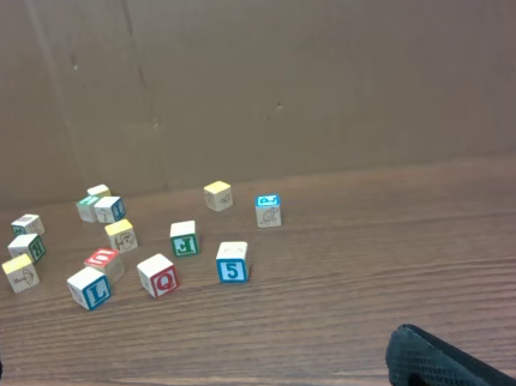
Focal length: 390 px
Prompt: If the image were flipped left-to-right, on which side of the yellow-faced cube at (123, 237) would the blue-marked cube at (234, 249) be, right or left?
Response: Left.

Prompt: To drop the yellow-faced cube at (123, 237) out of the shot soonest, which way should the camera pan, right or left?
Response: Right.

